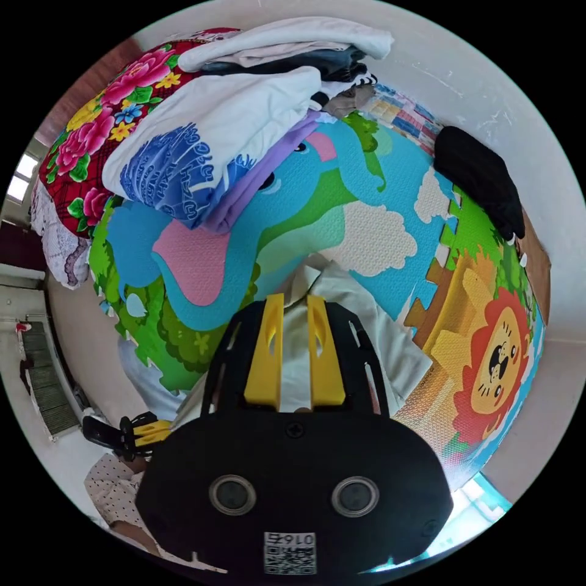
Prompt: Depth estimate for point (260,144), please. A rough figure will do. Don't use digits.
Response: twenty centimetres

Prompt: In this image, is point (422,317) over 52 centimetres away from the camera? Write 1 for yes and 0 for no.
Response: 0

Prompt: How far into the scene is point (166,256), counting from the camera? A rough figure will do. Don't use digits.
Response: thirty centimetres

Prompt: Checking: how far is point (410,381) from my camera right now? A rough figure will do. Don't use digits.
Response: twenty-three centimetres

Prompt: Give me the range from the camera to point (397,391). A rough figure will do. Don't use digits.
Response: twenty-three centimetres

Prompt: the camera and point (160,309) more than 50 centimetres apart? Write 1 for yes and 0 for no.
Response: 0

